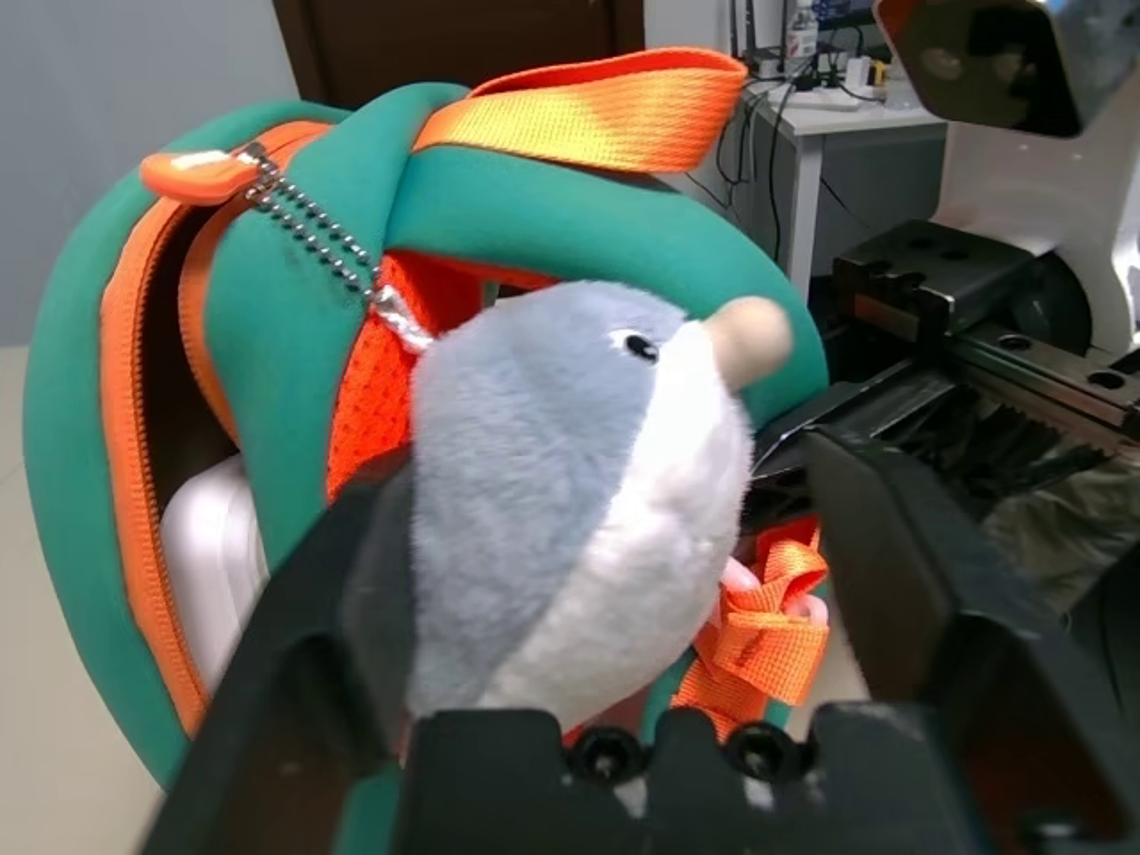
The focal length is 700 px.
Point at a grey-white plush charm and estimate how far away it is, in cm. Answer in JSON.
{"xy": [579, 423], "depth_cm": 11.0}
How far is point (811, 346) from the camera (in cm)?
16.6
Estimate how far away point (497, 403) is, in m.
0.113
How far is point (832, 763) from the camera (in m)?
0.066
